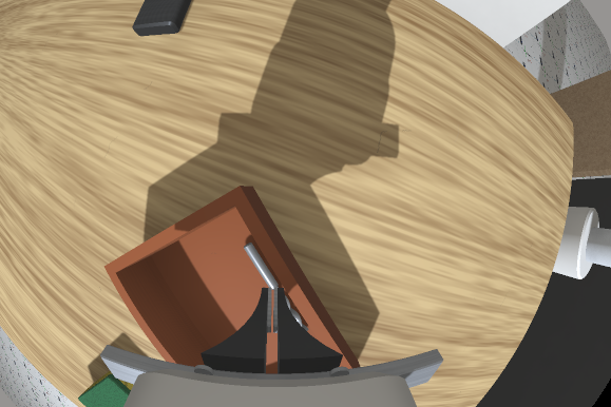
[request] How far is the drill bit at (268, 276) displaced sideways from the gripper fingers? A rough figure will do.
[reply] Left by 3 mm
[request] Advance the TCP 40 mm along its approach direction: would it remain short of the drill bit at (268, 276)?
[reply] No
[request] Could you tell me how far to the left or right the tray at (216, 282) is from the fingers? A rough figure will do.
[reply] Left by 34 mm
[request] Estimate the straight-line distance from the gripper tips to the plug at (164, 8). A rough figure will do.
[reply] Approximately 192 mm
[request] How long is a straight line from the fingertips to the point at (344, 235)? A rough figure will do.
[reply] Approximately 59 mm
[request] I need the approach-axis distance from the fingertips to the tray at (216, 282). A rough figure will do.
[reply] Approximately 32 mm
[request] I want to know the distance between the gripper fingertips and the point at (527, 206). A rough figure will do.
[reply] Approximately 224 mm
